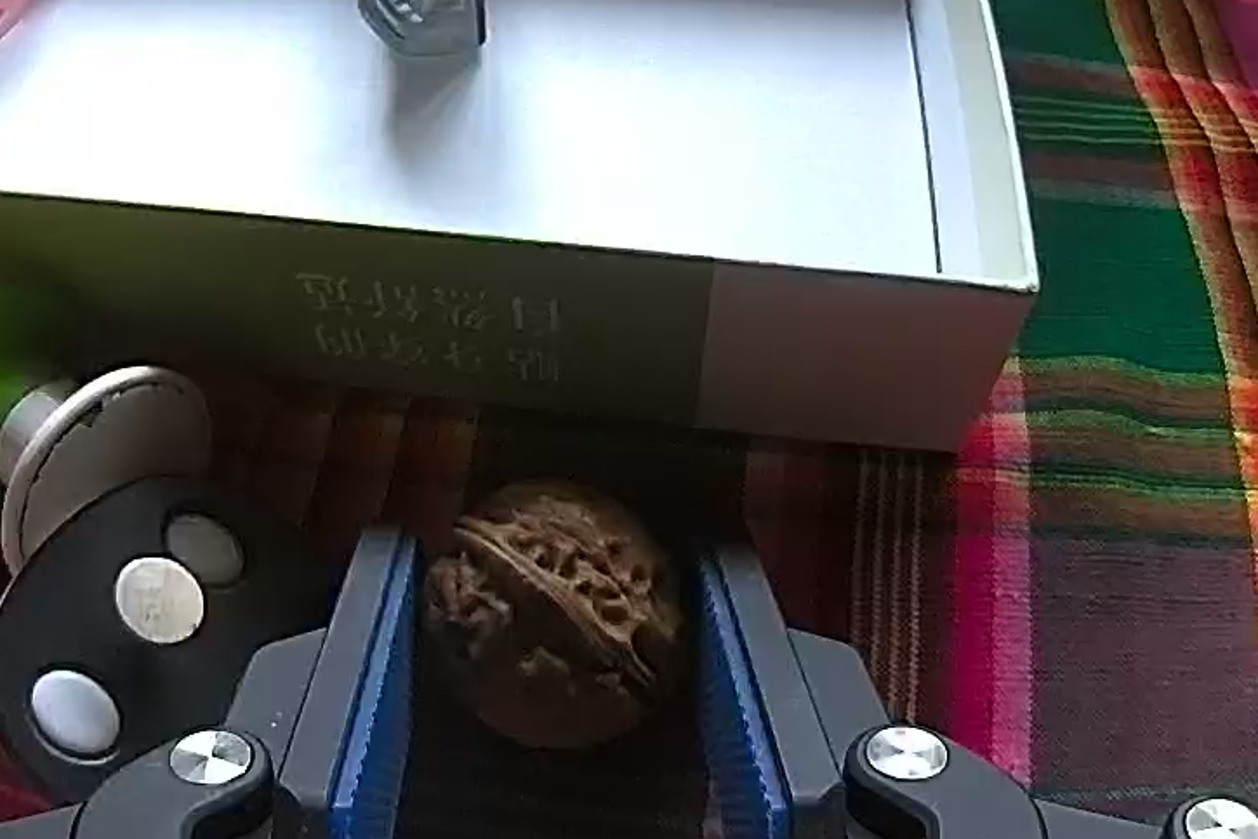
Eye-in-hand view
Determine whether the walnut at x=555, y=627 or the box at x=720, y=181 is closer to the camera.
Answer:
The walnut
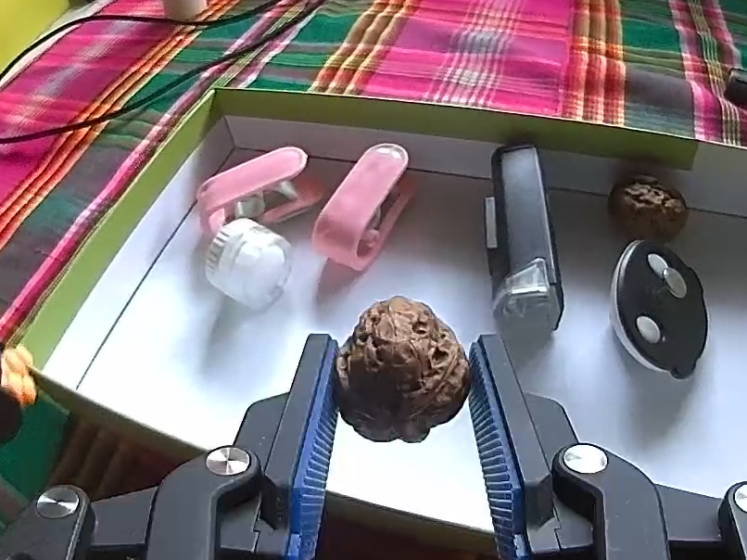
Determine whether the shallow white box at x=152, y=350 or the walnut at x=399, y=371 is closer to the camera.
Answer:
The walnut
